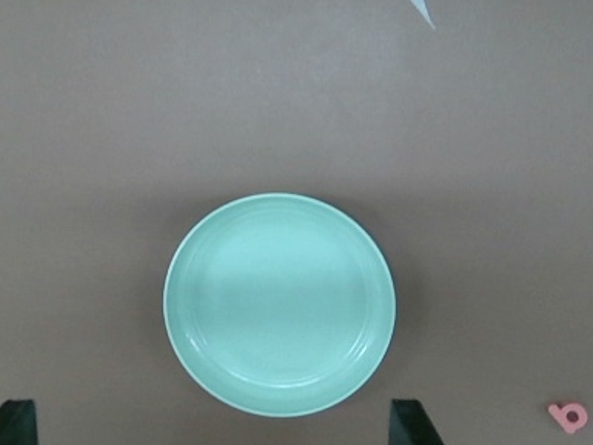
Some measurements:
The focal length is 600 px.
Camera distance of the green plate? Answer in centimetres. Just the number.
53.2
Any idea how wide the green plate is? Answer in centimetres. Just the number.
19.8
